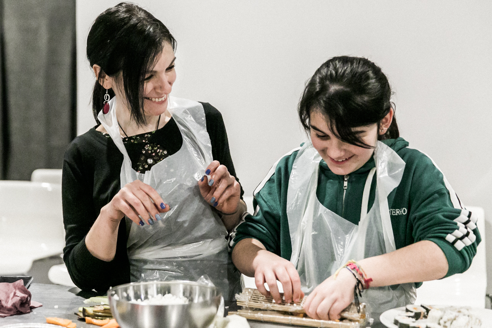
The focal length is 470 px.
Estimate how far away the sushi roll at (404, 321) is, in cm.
92.9
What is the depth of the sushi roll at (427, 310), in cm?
98.2
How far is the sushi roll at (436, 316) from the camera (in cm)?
93.6
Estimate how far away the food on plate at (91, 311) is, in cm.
101.0
